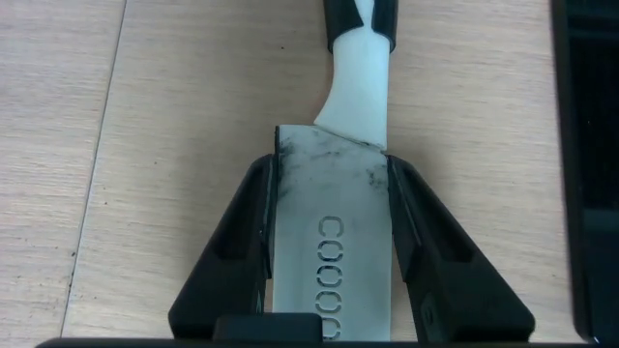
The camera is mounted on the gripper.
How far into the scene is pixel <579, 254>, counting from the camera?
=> 143 mm
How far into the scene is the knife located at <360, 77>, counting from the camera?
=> 126 mm
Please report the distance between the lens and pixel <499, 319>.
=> 65 mm
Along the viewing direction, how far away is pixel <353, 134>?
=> 122 mm
